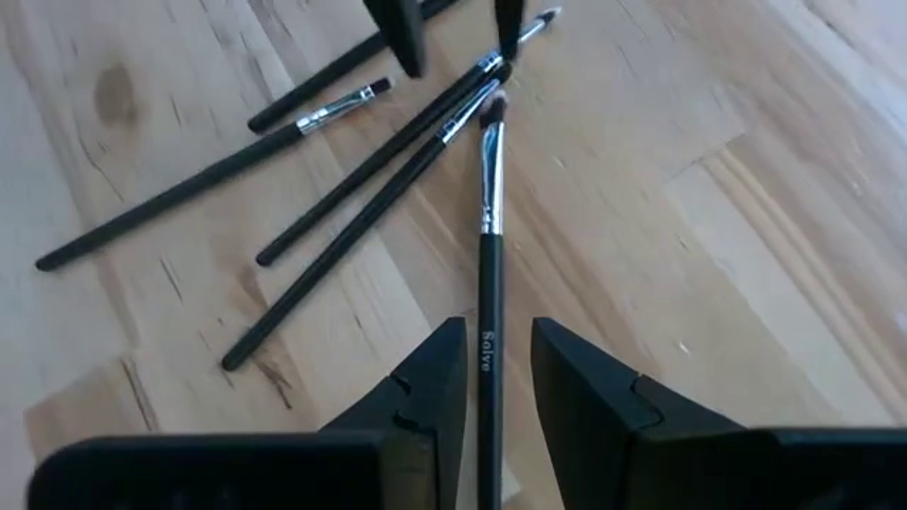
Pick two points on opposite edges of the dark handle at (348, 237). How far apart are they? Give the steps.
Physical size ≈ 10.4 cm
Endpoints: (225, 369), (439, 141)
Size in pixels = sqrt((439 - 225)^2 + (369 - 141)^2) = 313 px
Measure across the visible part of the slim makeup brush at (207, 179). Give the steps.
Physical size ≈ 14.5 cm
Endpoints: (39, 269), (392, 81)
Size in pixels = sqrt((392 - 39)^2 + (269 - 81)^2) = 400 px
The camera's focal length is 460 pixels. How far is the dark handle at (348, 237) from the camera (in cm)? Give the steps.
Distance from the camera = focal length * physical size / size in pixels = 460 * 10.4 / 313 = 15.3 cm
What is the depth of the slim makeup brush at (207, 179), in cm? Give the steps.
Distance from the camera = focal length * physical size / size in pixels = 460 * 14.5 / 400 = 16.7 cm
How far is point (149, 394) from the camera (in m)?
0.148
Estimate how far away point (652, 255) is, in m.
0.145
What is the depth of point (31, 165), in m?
0.179
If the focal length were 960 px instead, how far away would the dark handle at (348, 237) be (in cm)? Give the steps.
Distance from the camera = focal length * physical size / size in pixels = 960 * 10.4 / 313 = 31.9 cm
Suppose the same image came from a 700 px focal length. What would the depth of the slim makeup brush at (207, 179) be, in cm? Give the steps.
Distance from the camera = focal length * physical size / size in pixels = 700 * 14.5 / 400 = 25.4 cm
